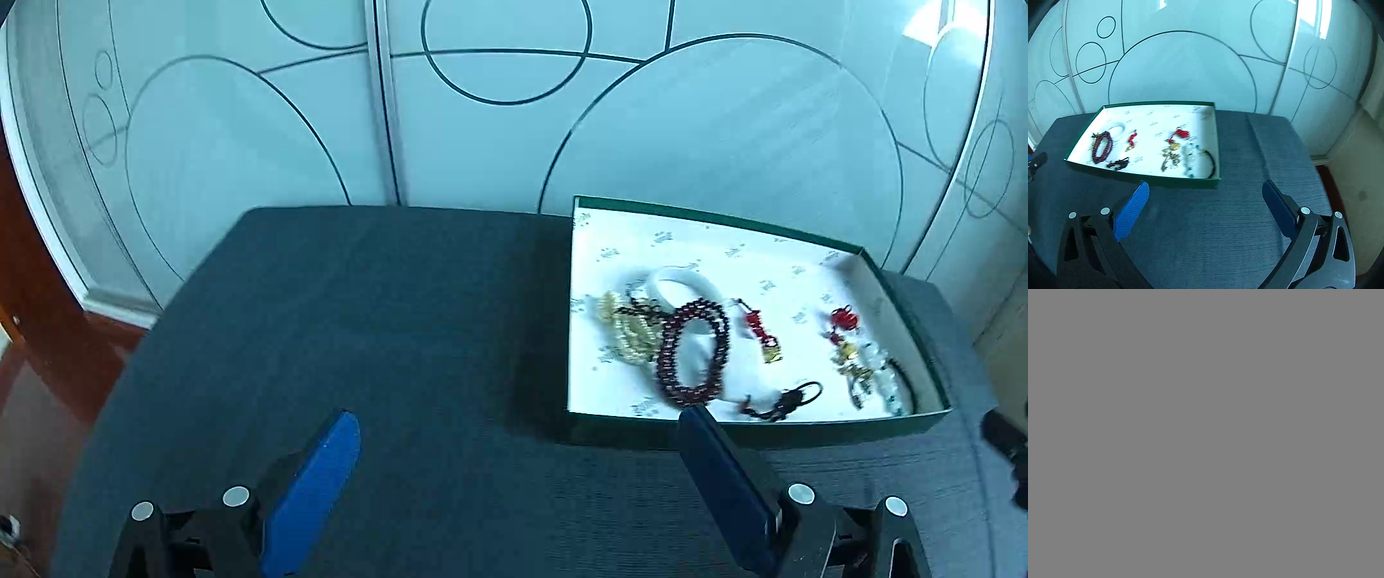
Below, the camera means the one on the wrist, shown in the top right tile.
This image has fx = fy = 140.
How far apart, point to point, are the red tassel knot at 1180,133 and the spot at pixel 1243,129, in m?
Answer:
About 0.149 meters apart.
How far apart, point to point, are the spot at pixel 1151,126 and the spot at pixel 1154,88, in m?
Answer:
About 0.129 meters apart.
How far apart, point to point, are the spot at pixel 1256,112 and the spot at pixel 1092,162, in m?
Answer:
About 0.492 meters apart.
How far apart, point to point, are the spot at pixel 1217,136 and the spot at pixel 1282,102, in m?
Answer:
About 0.317 meters apart.
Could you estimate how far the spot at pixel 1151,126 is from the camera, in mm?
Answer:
309 millimeters, roughly.
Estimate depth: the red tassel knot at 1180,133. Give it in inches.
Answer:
Approximately 11.1 inches.
